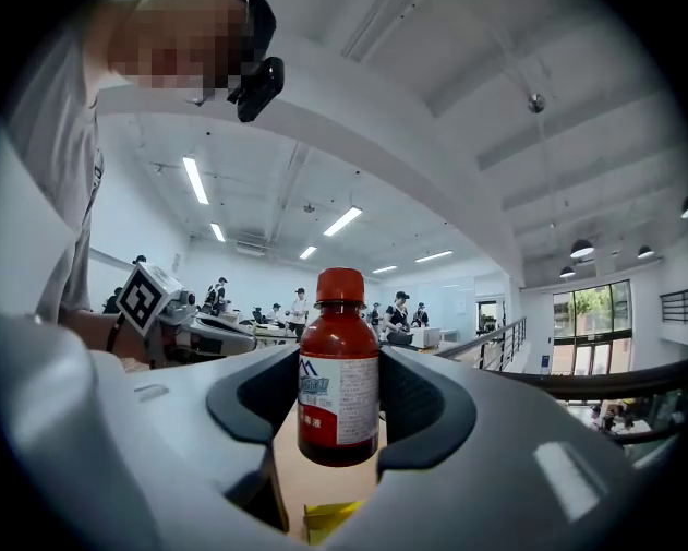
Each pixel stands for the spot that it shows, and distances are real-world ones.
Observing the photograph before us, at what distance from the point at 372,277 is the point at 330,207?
3.818 metres

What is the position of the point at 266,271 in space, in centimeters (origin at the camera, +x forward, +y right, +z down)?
(597.5, -297.2, -15.7)

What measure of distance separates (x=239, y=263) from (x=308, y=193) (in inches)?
156.73

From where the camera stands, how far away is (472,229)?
5.484 feet

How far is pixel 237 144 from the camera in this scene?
194.1cm

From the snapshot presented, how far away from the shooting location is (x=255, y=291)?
222.37 inches

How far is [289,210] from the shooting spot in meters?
4.058

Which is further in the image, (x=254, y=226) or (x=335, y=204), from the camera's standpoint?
(x=254, y=226)

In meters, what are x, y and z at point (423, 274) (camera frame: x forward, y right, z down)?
(5.886, 3.017, -0.030)

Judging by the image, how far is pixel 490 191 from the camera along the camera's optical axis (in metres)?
2.648

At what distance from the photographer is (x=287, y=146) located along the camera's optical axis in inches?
82.42

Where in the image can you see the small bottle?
(337, 367)

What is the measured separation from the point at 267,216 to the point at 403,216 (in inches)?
147.52

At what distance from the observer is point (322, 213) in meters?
4.200

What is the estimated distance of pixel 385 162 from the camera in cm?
91.3

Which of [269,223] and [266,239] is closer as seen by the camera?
[269,223]

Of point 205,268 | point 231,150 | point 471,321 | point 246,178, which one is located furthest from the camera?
point 205,268

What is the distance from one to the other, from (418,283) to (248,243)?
6.384 meters
